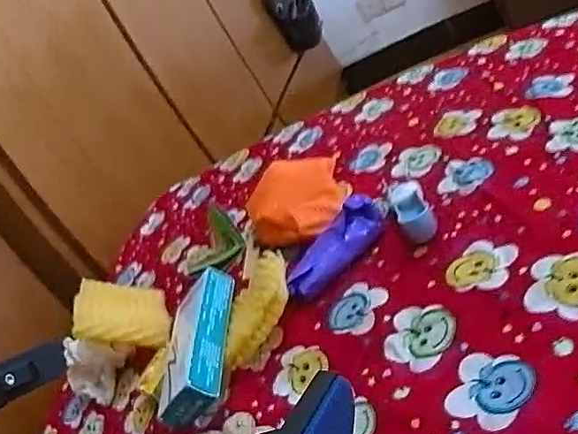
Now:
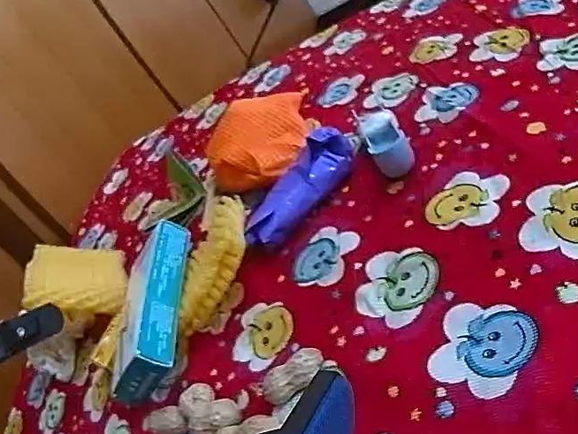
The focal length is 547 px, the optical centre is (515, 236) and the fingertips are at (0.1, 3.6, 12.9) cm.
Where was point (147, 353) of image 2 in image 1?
[197, 383]
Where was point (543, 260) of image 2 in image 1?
[543, 319]
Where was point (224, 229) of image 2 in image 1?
[268, 280]
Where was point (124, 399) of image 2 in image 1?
[169, 423]
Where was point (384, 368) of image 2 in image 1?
[408, 404]
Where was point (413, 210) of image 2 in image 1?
[434, 273]
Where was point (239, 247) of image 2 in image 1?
[283, 297]
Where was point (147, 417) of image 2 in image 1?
out of view
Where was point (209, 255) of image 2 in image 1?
[252, 302]
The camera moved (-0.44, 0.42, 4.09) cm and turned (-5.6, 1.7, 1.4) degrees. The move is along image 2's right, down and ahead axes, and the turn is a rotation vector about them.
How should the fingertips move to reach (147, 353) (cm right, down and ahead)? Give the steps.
Same point in image 1: (197, 383)
Lens distortion: too large to triangulate
Depth: about 19.9 cm
Right of the camera: about -16.4 cm
Down from the camera: about 5.2 cm
From the fingertips = (right, down, depth) - fingertips = (-16.4, 5.2, 19.9) - (0.1, 3.6, 12.9) = (-16.5, 1.6, 7.0) cm
If I closed now, would that point be between the fingertips? no
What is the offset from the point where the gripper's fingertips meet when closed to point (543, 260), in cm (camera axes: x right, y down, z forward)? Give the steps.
Same point in image 1: (543, 319)
Lens distortion: small
Corrected for the turn = (543, 319) rotated by (5.6, -1.7, -1.4) degrees = (528, 264)
Disparity in x = 528 - 543 = -15 px
Pixels from centre = 528 - 515 = 13 px
Depth = (focal length * move right - pixels from centre * move ahead) / disparity = (547 * (-0.44) - 13 * 4.09) / (-15) = (-240.68 - 53.17) / (-15) = -293.85 / (-15) = 19.6 cm
Right of the camera = (x - centre x) * depth / focal length = (543 - 515) * 19.6 / 547 = 1.0 cm
Down from the camera = (y - centre y) * depth / focal length = (260 - 236) * 19.6 / 547 = 0.9 cm
From the fingertips = (right, down, depth) - fingertips = (1.0, 0.9, 19.6) - (0.1, 3.6, 12.9) = (0.9, -2.7, 6.7) cm
If I closed now, would that point be between the fingertips? no
